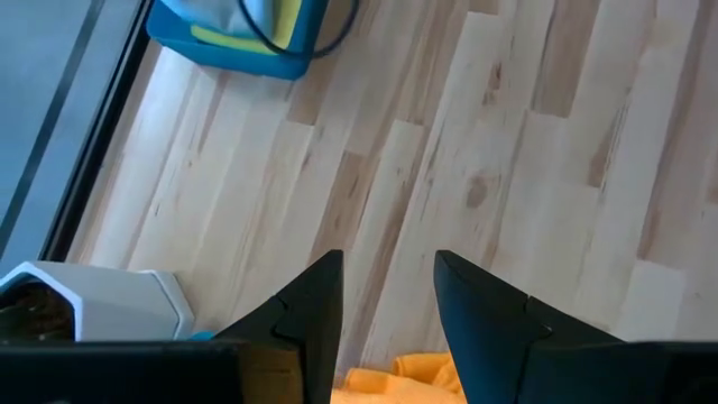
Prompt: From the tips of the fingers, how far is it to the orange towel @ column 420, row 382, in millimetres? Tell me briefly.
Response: The separation between the fingertips and the orange towel @ column 420, row 382 measures 281 millimetres.

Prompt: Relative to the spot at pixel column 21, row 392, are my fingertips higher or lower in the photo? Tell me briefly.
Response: In the photo, the fingertips appear higher than the spot at pixel column 21, row 392.

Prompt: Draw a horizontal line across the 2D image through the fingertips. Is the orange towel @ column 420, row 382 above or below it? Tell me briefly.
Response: In the 2D image, the orange towel @ column 420, row 382 is below the fingertips.

